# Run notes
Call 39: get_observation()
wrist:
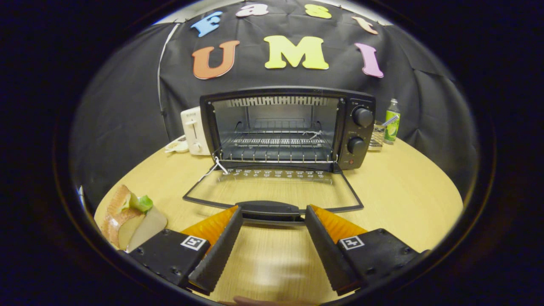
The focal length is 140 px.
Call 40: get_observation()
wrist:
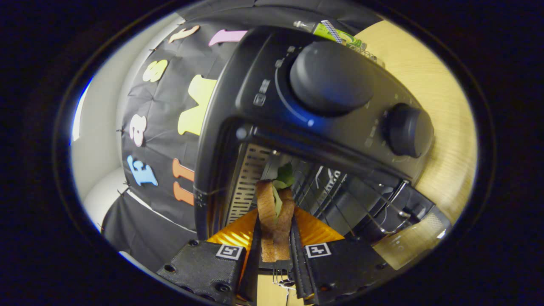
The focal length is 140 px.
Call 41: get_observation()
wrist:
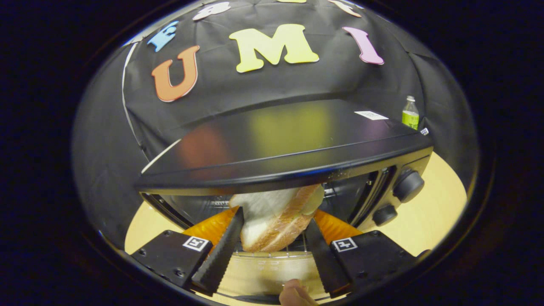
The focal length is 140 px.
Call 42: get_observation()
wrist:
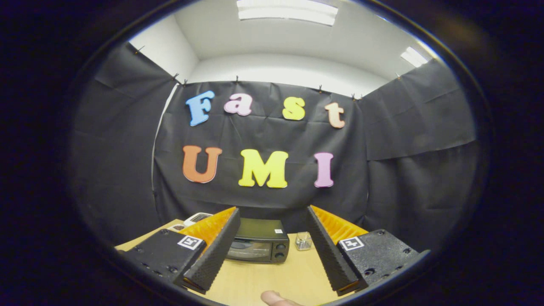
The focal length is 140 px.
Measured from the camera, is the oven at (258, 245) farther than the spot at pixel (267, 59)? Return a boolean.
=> false
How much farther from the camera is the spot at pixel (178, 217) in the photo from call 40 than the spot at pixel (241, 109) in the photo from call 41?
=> 0.205 m
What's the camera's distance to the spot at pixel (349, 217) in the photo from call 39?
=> about 0.180 m
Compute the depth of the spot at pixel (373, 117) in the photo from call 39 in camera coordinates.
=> about 0.209 m
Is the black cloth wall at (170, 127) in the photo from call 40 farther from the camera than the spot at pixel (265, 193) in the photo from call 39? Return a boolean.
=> true
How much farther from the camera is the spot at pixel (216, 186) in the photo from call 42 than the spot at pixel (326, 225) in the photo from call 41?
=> 0.790 m
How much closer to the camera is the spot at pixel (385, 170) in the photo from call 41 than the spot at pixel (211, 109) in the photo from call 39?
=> 0.140 m
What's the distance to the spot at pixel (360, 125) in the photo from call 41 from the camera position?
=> about 0.123 m
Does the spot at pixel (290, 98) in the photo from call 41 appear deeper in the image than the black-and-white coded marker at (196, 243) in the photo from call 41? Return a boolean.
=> true
